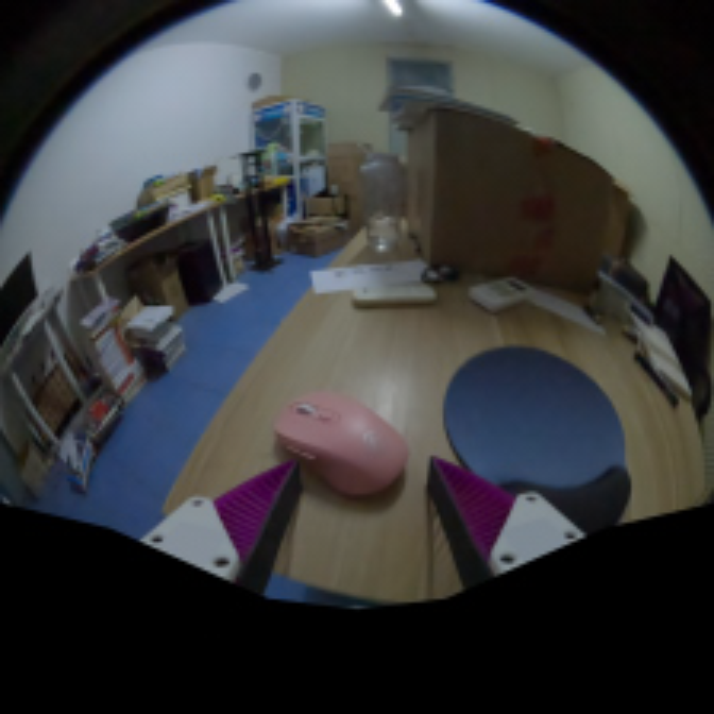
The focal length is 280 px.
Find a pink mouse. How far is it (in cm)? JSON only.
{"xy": [339, 441], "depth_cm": 18.3}
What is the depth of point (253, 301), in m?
1.932
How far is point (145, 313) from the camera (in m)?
1.289
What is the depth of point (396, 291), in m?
0.392
